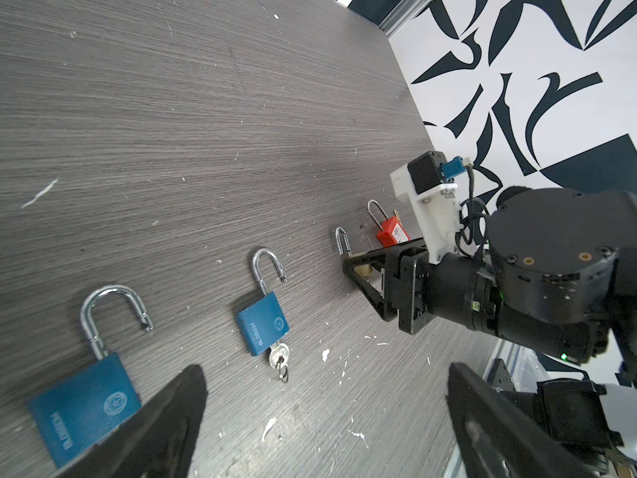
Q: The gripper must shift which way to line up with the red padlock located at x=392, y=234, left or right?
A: Right.
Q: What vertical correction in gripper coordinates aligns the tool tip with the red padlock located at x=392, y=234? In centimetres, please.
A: Down: 8.5 cm.
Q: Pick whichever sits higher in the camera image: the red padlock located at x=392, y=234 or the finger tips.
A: The red padlock located at x=392, y=234.
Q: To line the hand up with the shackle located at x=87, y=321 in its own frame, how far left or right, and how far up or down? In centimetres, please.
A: Left: 13.7 cm and down: 2.7 cm.
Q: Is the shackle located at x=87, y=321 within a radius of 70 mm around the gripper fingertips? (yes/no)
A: No.
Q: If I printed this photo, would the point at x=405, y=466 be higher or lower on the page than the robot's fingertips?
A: Lower.
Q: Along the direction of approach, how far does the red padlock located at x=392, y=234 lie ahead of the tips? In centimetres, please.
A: 26.5 cm.
